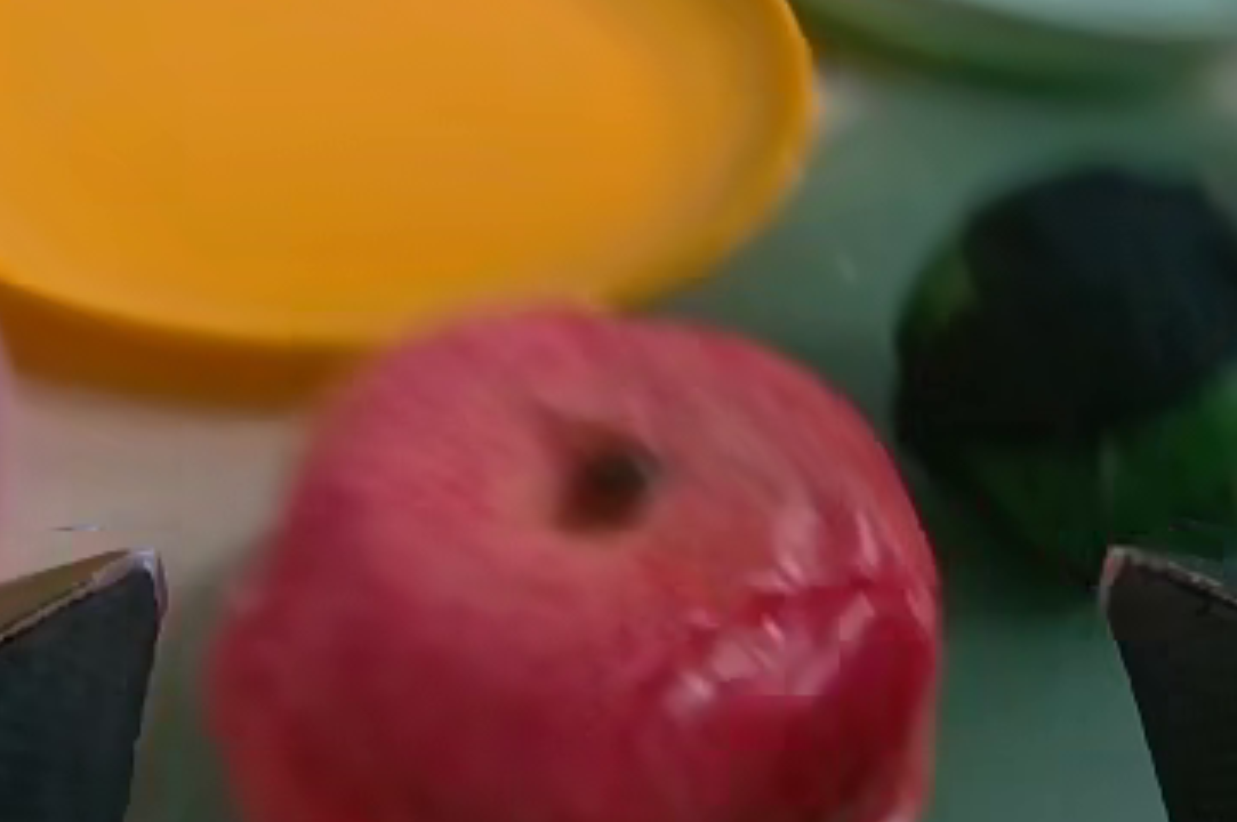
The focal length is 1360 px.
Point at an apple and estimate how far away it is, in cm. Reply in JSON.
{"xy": [577, 662], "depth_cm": 11.1}
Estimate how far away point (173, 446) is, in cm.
20.8
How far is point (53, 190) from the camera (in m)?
0.242
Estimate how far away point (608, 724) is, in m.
0.110
